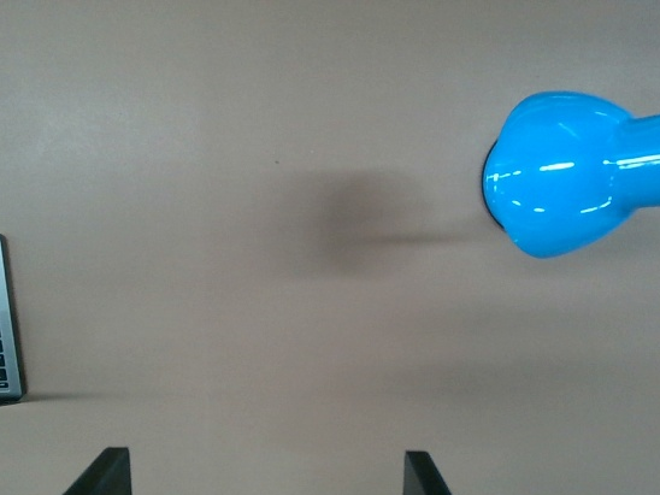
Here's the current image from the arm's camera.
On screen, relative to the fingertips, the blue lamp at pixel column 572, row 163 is higher.
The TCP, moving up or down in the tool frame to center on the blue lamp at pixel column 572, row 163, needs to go 12.4 cm up.
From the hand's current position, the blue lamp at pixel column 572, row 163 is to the right.
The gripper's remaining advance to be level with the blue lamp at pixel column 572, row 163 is 13.8 cm.
